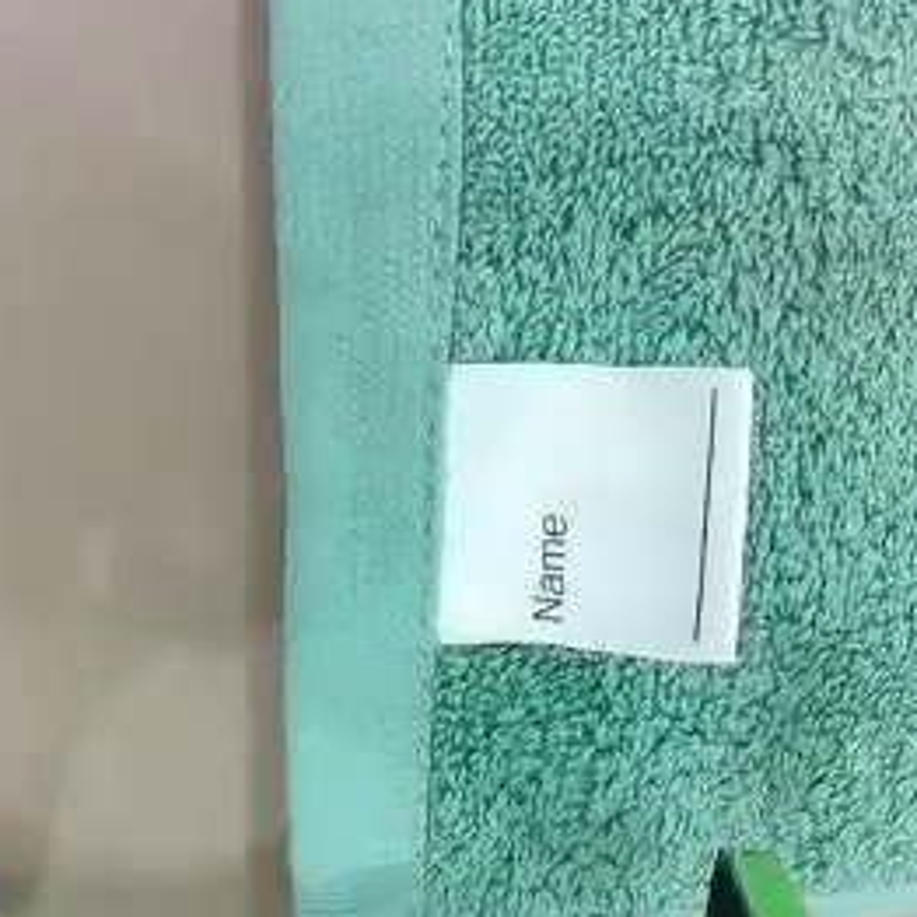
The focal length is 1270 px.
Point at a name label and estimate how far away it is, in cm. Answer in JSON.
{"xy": [589, 512], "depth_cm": 13.5}
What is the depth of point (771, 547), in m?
0.140
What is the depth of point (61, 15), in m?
0.111
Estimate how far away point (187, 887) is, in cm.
15.2
